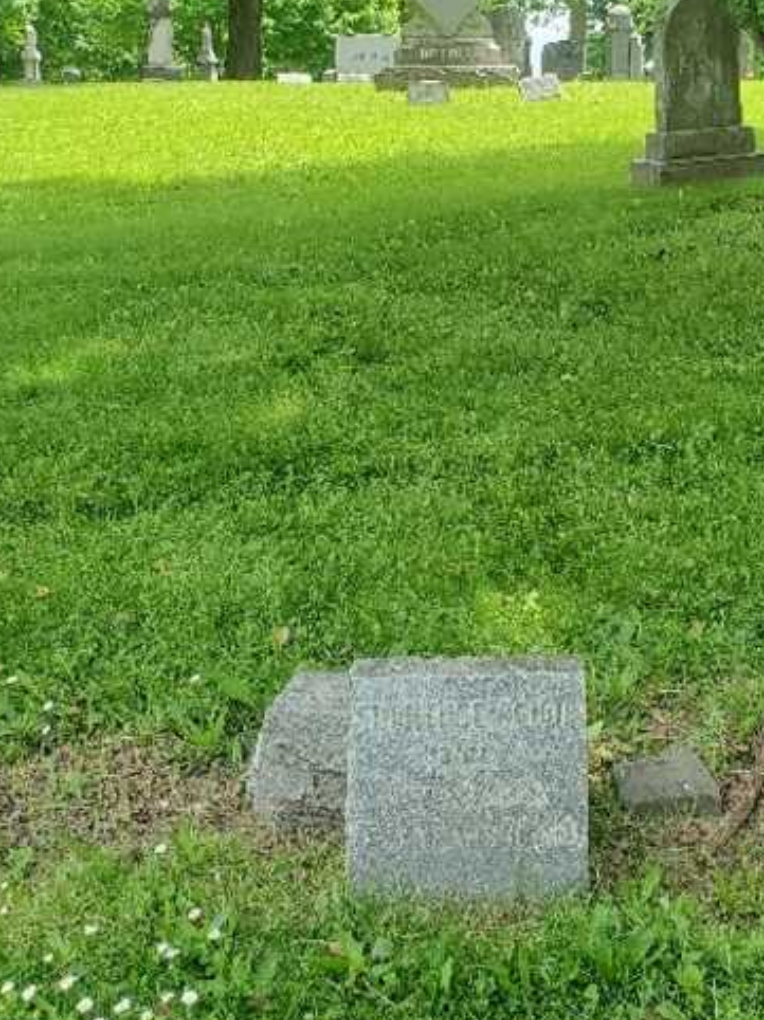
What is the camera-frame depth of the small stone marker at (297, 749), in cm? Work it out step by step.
Opposite edges: (303, 670), (295, 829)
Real size parallel to the image plane ≈ 35.9 cm
Size in pixels = √((303 − 295)² + (829 − 670)²) = 159 px
Focal length ≈ 1520 px
Distance = focal length × real size ÷ size in pixels = 1520 × 35.9 ÷ 159 = 343.2 cm
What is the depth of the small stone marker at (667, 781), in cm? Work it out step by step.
Opposite edges: (614, 787), (718, 783)
Real size parallel to the image plane ≈ 23.5 cm
Size in pixels = √((718 − 614)² + (787 − 783)²) = 104 px
Distance = focal length × real size ÷ size in pixels = 1520 × 23.5 ÷ 104 = 343.5 cm
